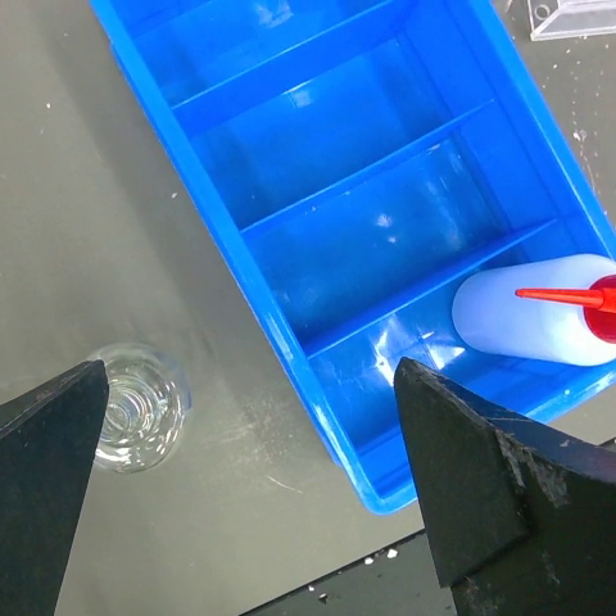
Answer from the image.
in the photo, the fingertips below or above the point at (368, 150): below
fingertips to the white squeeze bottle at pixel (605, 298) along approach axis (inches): 2.4
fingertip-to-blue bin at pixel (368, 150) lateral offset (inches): right: 3.3
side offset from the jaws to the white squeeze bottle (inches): right: 6.1
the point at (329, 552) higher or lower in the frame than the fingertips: lower
